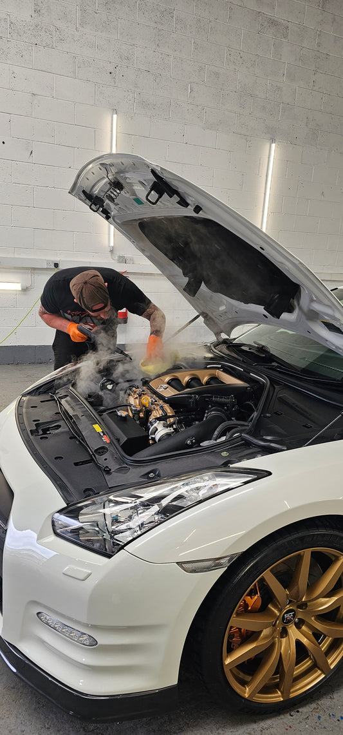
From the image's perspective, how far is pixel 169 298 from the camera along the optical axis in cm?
592

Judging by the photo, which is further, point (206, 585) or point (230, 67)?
point (230, 67)

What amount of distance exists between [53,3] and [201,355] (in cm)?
434

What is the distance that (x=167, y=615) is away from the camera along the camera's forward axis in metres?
1.11

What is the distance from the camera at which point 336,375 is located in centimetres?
184

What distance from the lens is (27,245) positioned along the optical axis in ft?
16.6

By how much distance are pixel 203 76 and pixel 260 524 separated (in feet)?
18.4

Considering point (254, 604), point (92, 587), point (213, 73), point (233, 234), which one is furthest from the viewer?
point (213, 73)

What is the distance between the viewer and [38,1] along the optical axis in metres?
4.54

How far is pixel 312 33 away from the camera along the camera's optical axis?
583 cm

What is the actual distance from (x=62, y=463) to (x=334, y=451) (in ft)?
2.80

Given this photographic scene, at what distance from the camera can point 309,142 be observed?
618 centimetres

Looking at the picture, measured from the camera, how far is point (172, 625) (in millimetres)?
1122

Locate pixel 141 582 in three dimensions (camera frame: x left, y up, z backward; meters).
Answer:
(0.07, -0.50, -1.09)

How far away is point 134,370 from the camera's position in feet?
7.76

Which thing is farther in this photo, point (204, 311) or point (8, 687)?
point (204, 311)

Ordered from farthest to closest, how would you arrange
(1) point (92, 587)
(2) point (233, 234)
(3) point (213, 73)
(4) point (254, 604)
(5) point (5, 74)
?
(3) point (213, 73) > (5) point (5, 74) > (2) point (233, 234) > (4) point (254, 604) > (1) point (92, 587)

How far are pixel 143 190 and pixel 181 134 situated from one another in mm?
4123

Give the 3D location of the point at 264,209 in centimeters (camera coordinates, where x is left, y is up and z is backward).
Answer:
(-122, 208, -612)

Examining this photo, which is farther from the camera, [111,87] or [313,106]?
[313,106]

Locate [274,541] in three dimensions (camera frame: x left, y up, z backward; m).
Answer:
(-0.27, -0.46, -1.22)

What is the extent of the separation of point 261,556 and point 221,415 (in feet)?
2.09

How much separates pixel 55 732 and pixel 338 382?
143cm
